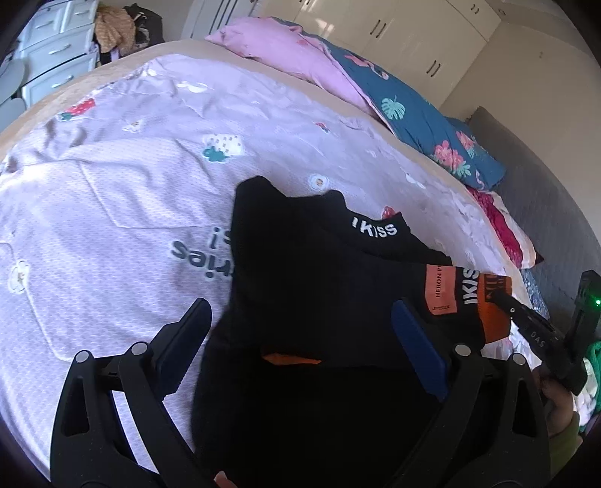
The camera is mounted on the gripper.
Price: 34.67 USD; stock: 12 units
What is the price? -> The price is 34.67 USD.
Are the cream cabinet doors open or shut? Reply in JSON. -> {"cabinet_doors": "shut"}
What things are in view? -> Bed, patterned sheet, black top, pillows, cabinets, drawers, grippers, a hand
For the log: distance between pixel [153, 80] and the black sweater @ [308, 285]? [m] -> 0.508 m
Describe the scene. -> A black long-sleeved top with orange patches lies on a bed covered by a pale lilac patterned sheet. Black gripper arms reach in from the bottom and right, and a hand is visible at the right edge. Pillows, a grey headboard, cream cabinets and a pale set of drawers are in the background.
Would you say the black sweater @ [308, 285] lies more than 0.1 m from where the camera is? (Y/N) -> Y
